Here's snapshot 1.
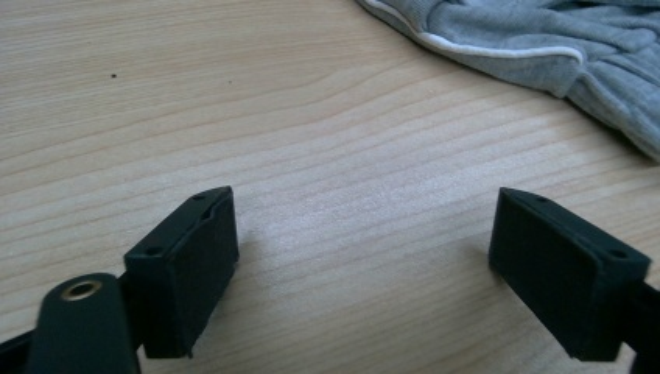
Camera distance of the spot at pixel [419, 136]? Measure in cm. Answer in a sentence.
The estimated depth of the spot at pixel [419, 136] from the camera is 12 cm.
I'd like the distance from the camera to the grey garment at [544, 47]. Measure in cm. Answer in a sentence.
The grey garment at [544, 47] sits 13 cm from the camera.
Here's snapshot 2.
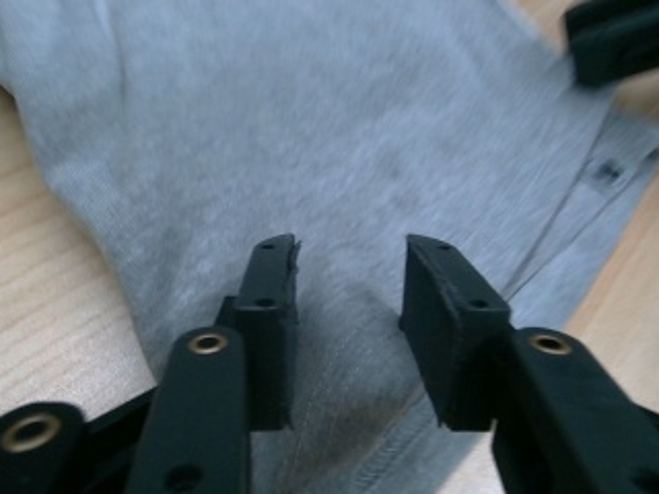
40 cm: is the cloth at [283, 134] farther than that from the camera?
No
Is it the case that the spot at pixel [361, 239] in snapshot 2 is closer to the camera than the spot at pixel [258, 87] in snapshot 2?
Yes
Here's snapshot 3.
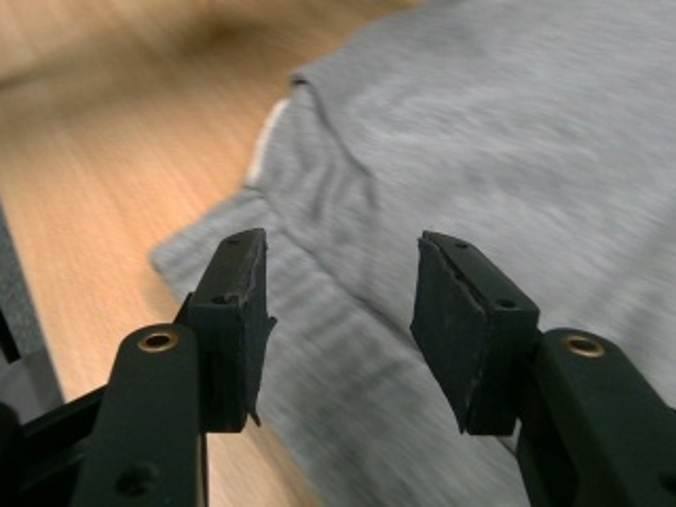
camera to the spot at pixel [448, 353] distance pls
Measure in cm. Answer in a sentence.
As far as I can tell, the spot at pixel [448, 353] is 9 cm from the camera.
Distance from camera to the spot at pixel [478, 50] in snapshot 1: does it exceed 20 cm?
No
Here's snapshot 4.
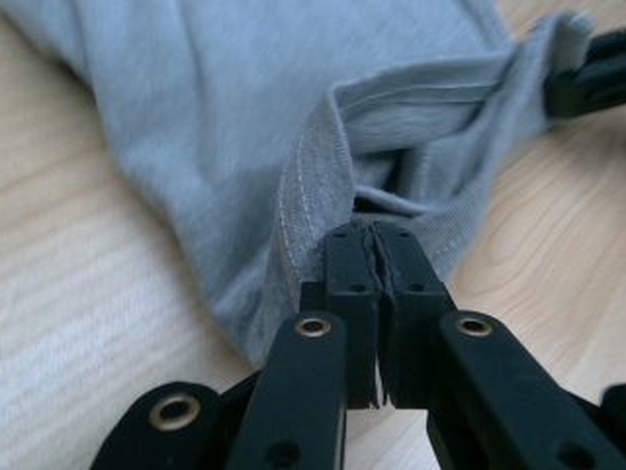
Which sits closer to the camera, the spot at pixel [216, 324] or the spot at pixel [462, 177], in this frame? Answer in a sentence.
Looking at the spot at pixel [216, 324] and the spot at pixel [462, 177], what sits nearer the lens is the spot at pixel [216, 324].
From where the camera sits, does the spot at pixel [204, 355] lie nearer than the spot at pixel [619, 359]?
Yes
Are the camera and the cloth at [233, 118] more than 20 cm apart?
No
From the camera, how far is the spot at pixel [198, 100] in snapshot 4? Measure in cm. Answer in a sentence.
The spot at pixel [198, 100] in snapshot 4 is at a depth of 16 cm.
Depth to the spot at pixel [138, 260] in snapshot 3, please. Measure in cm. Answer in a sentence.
Looking through the camera, the spot at pixel [138, 260] in snapshot 3 is about 16 cm away.
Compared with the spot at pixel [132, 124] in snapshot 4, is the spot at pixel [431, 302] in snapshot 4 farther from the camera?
No
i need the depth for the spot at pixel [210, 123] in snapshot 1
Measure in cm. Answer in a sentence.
Looking through the camera, the spot at pixel [210, 123] in snapshot 1 is about 13 cm away.
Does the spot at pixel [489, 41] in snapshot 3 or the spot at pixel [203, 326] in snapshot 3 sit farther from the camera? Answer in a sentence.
Of the spot at pixel [489, 41] in snapshot 3 and the spot at pixel [203, 326] in snapshot 3, the more remote from the camera is the spot at pixel [489, 41] in snapshot 3.
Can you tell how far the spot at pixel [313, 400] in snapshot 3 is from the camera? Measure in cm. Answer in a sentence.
Looking through the camera, the spot at pixel [313, 400] in snapshot 3 is about 13 cm away.
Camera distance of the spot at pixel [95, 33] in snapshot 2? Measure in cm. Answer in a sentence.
Measured from the camera, the spot at pixel [95, 33] in snapshot 2 is 16 cm away.
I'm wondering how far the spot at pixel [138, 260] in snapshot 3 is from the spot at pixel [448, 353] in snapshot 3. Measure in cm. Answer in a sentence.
The distance separating the spot at pixel [448, 353] in snapshot 3 and the spot at pixel [138, 260] in snapshot 3 is roughly 12 cm.
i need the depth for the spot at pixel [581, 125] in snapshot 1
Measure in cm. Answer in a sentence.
The camera is separated from the spot at pixel [581, 125] in snapshot 1 by 13 cm.
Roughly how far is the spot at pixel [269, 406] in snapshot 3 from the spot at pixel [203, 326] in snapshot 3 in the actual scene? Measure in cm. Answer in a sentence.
A string stretched from the spot at pixel [269, 406] in snapshot 3 to the spot at pixel [203, 326] in snapshot 3 would measure 7 cm.
